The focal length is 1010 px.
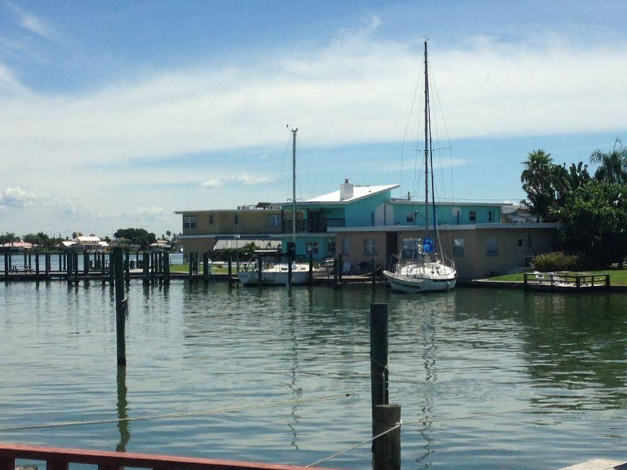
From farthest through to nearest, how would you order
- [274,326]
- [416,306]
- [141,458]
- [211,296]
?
[211,296]
[416,306]
[274,326]
[141,458]

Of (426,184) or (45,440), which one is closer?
(45,440)

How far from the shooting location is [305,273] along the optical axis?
7899 cm

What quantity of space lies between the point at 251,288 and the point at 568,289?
25867 millimetres

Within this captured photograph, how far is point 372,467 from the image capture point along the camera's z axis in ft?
37.8

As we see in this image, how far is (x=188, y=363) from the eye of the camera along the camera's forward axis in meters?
31.7

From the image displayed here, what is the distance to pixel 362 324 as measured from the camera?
1802 inches

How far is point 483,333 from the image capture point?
4039cm

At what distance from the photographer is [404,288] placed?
67678 millimetres

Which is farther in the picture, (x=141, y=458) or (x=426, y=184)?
(x=426, y=184)

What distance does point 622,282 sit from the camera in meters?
65.8

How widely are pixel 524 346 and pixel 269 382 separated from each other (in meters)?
12.1

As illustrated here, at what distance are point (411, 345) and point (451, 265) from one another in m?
36.5

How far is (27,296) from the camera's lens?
2876 inches

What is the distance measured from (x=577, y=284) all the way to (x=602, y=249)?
1532 cm

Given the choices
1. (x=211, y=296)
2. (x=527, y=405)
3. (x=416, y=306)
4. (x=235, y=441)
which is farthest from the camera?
(x=211, y=296)

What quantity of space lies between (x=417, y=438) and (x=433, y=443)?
0.62 metres

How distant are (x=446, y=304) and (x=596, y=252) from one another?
23.3 metres

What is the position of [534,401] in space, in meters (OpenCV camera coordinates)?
(5.05, 3.81, 22.73)

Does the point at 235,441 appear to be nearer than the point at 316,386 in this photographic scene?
Yes

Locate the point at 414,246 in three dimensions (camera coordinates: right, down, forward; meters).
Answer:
(7.98, 0.95, 79.09)

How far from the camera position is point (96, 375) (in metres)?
28.9

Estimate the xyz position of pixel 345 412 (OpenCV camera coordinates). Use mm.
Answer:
(695, 3818, 21428)
